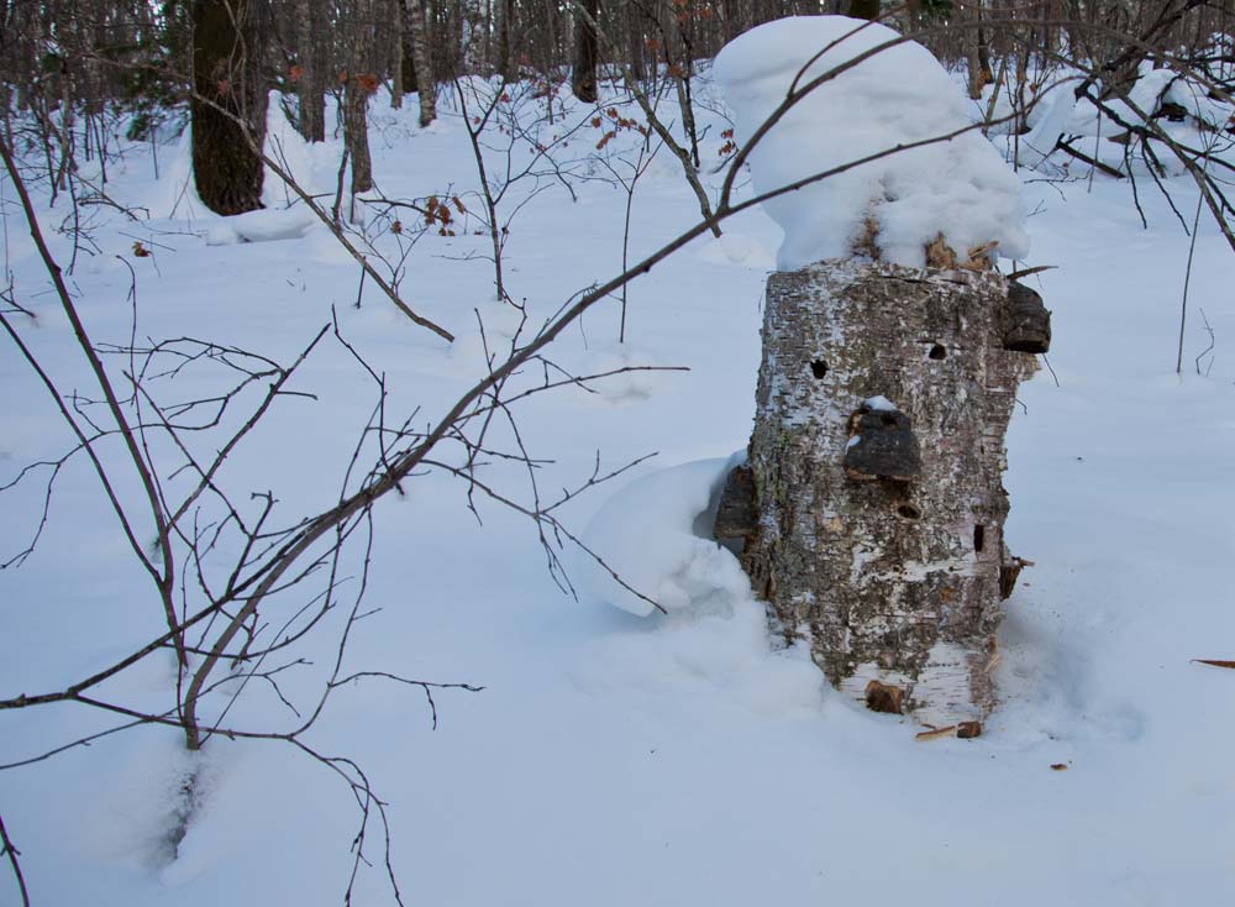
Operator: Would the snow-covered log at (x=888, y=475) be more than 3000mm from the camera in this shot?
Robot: Nope
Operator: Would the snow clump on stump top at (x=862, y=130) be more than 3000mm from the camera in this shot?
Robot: Nope
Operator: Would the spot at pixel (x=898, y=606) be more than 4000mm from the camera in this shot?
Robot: Nope
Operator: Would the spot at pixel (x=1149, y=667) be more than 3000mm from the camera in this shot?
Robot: Nope
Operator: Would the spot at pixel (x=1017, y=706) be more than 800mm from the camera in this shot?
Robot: Yep
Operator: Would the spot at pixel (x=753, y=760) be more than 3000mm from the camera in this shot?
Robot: Nope
